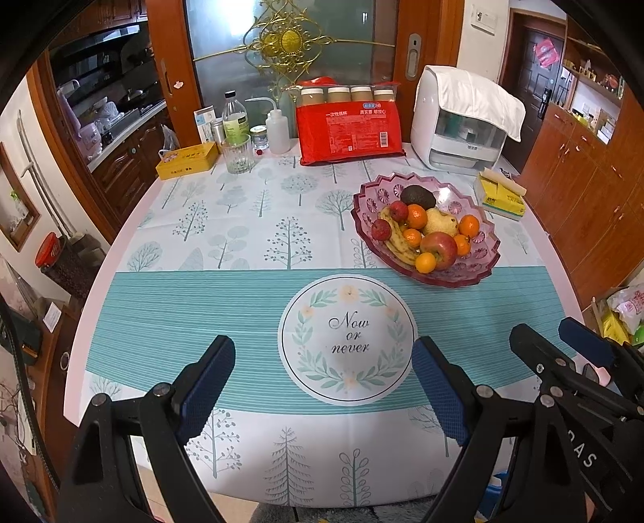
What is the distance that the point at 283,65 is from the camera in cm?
52.0

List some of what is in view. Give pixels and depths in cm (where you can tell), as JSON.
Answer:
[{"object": "round printed mat", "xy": [348, 337], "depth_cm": 34.3}, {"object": "red apple", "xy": [438, 248], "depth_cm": 36.2}, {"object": "avocado", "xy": [417, 196], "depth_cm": 41.4}, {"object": "pink glass fruit bowl", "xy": [479, 268]}]

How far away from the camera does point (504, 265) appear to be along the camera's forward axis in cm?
41.1

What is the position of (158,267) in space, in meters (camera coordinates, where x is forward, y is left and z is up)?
(0.419, 0.323, 0.011)

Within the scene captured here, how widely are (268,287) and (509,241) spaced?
535mm

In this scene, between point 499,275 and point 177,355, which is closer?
point 177,355

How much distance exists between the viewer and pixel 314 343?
1.110ft

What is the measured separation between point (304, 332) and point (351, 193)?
329mm

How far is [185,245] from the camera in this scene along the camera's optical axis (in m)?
0.449

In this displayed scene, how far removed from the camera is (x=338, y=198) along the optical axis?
1.698ft

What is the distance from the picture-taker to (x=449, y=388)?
7.4 centimetres

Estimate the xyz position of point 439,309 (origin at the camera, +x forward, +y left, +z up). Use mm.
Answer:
(365, -192, -59)

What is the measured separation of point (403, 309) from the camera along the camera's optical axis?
366mm

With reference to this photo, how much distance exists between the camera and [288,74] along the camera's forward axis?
548mm

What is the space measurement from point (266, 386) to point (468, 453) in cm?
30.0

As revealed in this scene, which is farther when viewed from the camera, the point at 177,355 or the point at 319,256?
the point at 319,256

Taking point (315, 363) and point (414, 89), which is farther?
point (414, 89)

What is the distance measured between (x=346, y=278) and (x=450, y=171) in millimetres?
484
